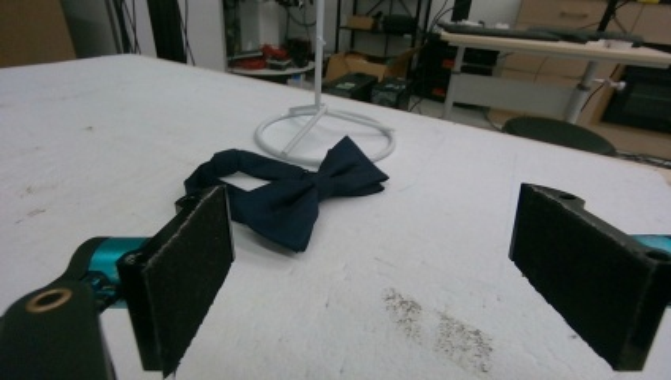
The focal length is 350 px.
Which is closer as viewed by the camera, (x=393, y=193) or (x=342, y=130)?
(x=393, y=193)

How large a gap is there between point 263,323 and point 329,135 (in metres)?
0.228

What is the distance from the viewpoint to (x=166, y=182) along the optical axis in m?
0.250

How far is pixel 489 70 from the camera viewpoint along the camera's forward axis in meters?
2.350

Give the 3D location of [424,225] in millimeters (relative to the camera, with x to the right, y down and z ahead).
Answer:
(59, 24, 226)

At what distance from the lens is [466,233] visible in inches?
8.73

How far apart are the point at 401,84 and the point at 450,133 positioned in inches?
61.99

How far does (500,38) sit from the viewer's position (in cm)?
127.1

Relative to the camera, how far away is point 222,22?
8.450 feet

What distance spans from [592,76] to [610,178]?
5.303 ft

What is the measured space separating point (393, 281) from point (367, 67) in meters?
2.622

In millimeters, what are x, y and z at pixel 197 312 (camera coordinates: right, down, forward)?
(-31, 28, 77)

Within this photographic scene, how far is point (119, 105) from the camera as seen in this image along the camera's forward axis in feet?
1.274

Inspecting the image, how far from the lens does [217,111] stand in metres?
0.389

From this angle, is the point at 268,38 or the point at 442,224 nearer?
the point at 442,224

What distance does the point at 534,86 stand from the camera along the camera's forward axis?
5.511 feet
